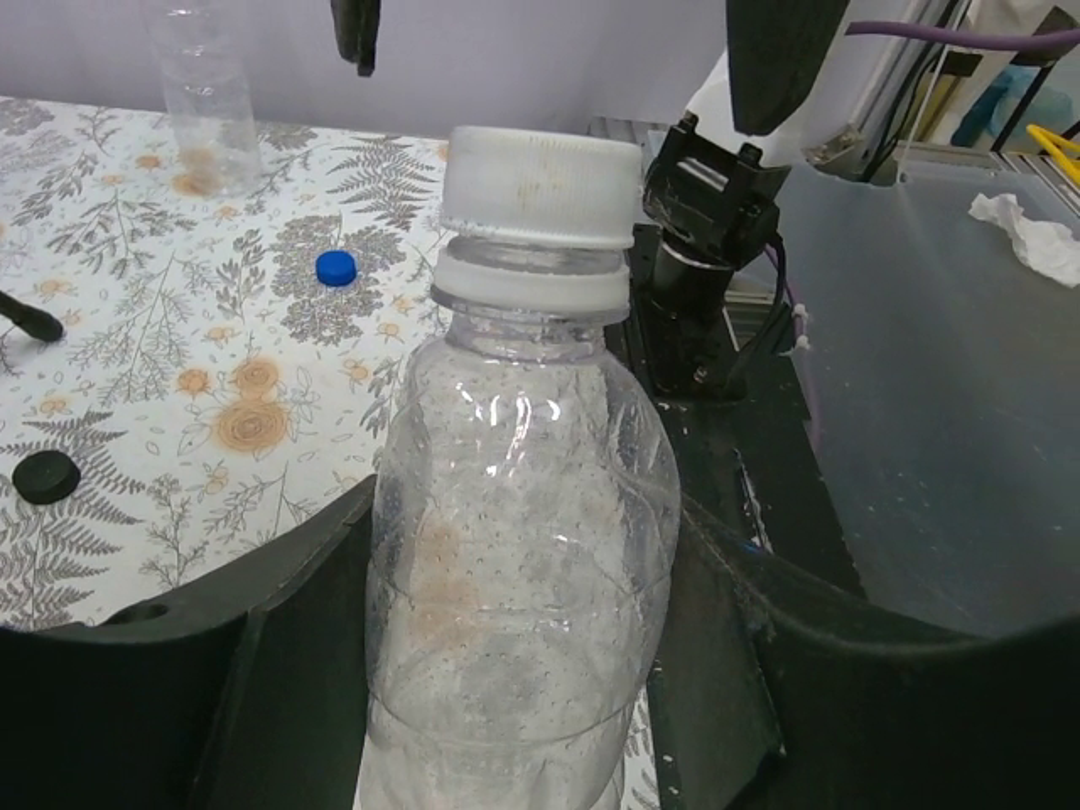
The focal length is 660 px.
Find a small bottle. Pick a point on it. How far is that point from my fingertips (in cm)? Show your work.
Where the fingertips would meet: pixel (520, 491), depth ~ 14.9 cm
Small bottle: pixel (527, 496), depth ~ 10.0 cm
Forward = object depth - fingertip depth = 10.0 - 14.9 = -4.9 cm
Right of the fingertips ~ 0.1 cm
Down from the fingertips ~ -0.5 cm
Distance = sqrt(forward**2 + right**2 + down**2) = sqrt((-4.9)**2 + 0.1**2 + (-0.5)**2) = 4.9 cm
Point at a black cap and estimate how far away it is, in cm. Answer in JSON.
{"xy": [46, 476], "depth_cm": 36.4}
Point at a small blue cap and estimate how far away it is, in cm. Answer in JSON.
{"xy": [334, 269], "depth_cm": 50.1}
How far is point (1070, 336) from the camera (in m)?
0.579
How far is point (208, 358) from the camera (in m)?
0.444
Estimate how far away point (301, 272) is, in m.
0.510
